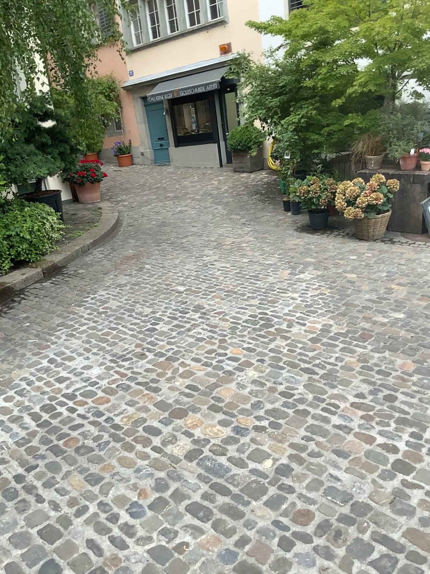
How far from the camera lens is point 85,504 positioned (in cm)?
212

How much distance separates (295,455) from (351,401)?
566 mm

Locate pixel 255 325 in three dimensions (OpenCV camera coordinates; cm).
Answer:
(33, 35, 379)

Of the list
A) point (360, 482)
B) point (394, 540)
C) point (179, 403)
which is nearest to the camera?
point (394, 540)

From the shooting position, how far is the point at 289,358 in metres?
3.23

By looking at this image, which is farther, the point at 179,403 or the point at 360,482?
the point at 179,403

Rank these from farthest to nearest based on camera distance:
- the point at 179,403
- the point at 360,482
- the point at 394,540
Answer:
the point at 179,403 → the point at 360,482 → the point at 394,540

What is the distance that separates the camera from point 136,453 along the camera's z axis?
2.42 m

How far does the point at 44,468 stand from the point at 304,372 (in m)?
1.61

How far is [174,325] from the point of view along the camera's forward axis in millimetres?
3934

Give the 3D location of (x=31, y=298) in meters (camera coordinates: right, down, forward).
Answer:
(-1.90, 0.18, 4.96)

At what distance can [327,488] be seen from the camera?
6.80ft

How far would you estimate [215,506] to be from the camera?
80.5 inches

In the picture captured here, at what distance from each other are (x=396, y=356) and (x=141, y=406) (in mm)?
1656

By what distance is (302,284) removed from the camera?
14.8ft

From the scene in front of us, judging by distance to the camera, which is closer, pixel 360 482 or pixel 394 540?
pixel 394 540

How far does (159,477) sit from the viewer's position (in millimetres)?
2238

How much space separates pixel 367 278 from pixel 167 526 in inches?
125

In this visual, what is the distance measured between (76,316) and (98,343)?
2.37 ft

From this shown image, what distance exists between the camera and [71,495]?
7.13ft

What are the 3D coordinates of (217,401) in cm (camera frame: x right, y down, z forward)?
(2, 71, 281)

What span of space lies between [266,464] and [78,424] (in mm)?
1113

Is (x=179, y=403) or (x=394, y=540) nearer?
(x=394, y=540)
